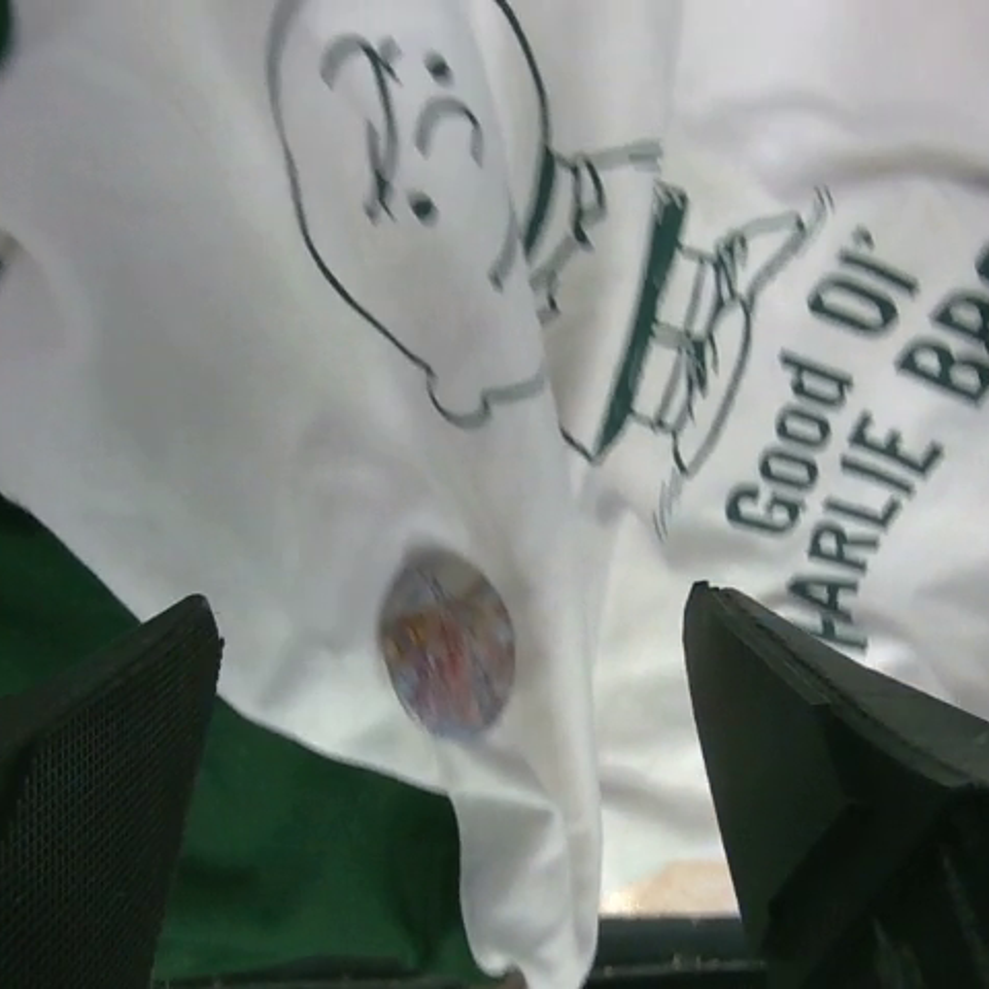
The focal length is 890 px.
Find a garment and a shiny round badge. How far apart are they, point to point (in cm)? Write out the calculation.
Garment: pixel (509, 283), depth ≈ 19.8 cm
Shiny round badge: pixel (444, 612), depth ≈ 21.3 cm
Offset across the image ≈ 7.6 cm
Depth offset = 21.3 - 19.8 = 1.5 cm
Total distance = √(offset across the image² + depth offset²) = √(7.6² + 1.5²) = 7.7 cm
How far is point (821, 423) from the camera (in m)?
0.279
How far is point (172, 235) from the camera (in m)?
0.198
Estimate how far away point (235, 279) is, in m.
0.203
